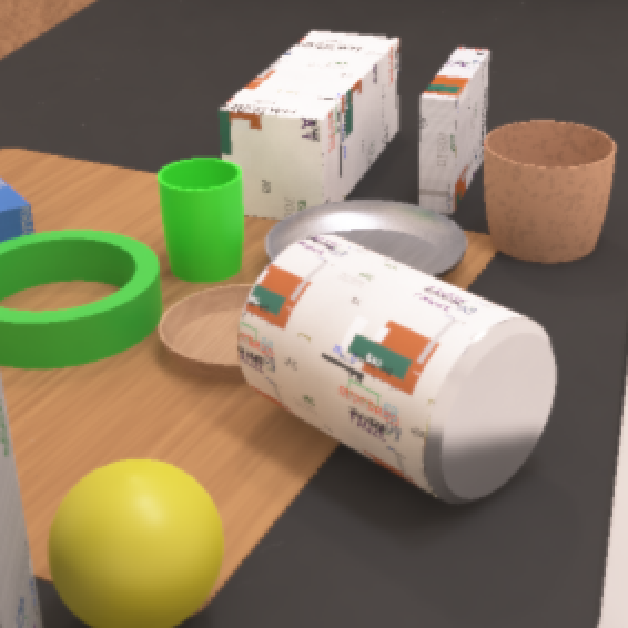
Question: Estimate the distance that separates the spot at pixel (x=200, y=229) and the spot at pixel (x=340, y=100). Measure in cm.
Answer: 12.7

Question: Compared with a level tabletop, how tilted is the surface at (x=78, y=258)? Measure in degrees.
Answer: 90

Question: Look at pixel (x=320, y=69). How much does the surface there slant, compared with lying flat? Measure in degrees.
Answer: 0

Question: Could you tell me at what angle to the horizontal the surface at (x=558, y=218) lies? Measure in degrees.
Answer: 84

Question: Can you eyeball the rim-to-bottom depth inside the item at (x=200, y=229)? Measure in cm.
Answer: 4.8

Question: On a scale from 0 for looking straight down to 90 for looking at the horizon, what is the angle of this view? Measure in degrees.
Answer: 61

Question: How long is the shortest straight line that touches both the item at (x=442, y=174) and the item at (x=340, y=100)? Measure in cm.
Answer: 4.4

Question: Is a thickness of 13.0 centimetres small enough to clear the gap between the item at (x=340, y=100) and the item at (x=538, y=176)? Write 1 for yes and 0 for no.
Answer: 0

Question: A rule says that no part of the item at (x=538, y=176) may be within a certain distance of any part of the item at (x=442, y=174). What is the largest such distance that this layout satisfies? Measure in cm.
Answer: 2.4

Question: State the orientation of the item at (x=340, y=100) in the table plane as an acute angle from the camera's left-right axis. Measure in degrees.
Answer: 71

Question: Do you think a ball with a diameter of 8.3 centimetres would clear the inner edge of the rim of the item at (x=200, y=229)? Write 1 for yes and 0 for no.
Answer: 0

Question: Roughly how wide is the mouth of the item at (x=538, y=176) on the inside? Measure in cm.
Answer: 6.6

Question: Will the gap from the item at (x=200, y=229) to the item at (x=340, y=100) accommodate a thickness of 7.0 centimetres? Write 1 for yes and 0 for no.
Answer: 0

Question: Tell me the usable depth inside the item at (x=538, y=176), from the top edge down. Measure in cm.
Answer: 5.3

